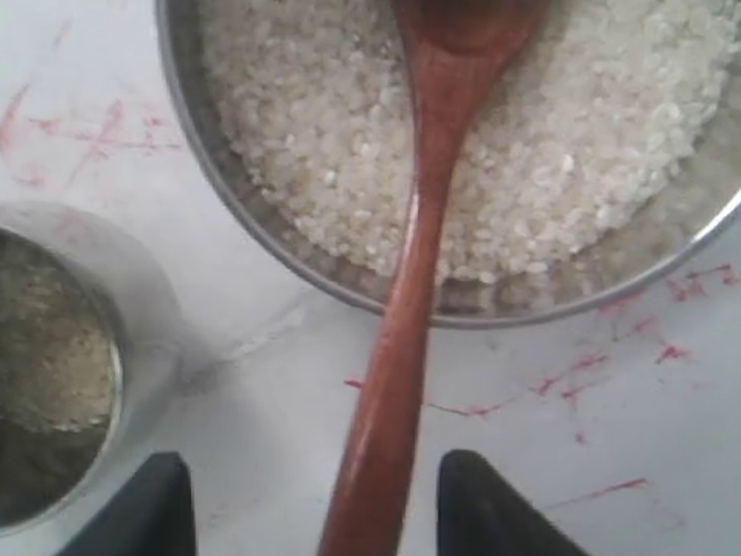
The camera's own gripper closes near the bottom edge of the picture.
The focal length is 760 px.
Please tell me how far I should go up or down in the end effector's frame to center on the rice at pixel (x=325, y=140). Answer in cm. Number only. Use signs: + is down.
-5.3
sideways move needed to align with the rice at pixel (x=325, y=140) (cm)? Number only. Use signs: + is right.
+0.6
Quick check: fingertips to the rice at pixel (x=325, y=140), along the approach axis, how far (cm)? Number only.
8.2
